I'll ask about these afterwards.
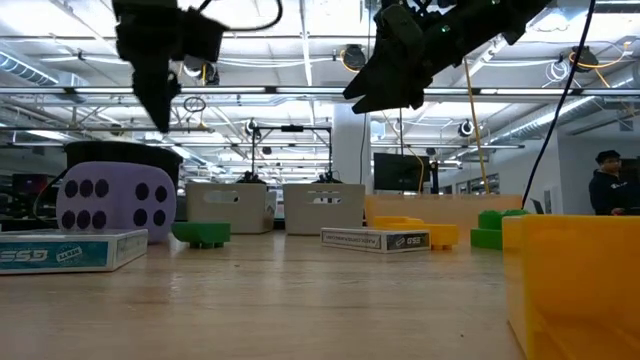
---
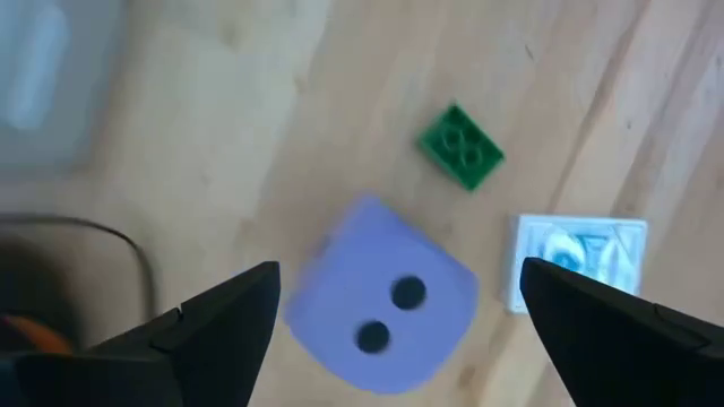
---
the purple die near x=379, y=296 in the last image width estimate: 8.3 centimeters
